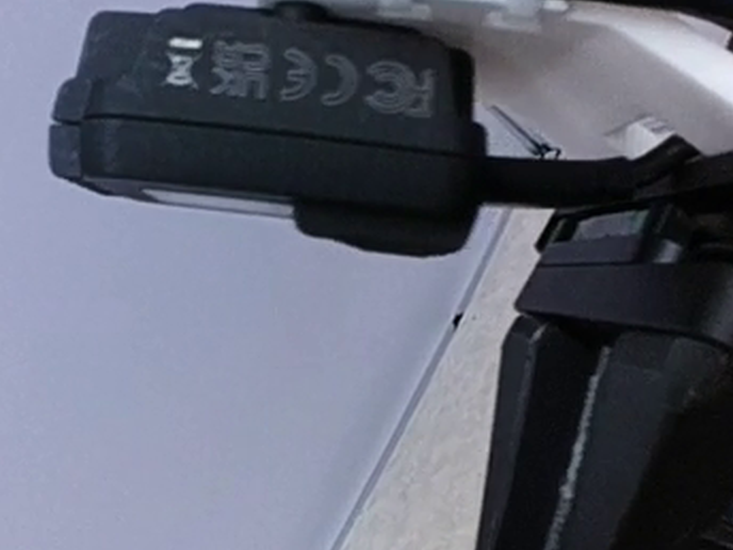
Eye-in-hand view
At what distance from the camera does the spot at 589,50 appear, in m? 0.086 m
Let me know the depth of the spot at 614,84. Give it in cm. 9.0 cm
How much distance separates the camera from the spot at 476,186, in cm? 8.6 cm
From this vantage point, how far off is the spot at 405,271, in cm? 81.2 cm
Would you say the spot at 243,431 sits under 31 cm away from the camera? no
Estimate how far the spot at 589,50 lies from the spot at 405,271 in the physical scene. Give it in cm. 72.7 cm
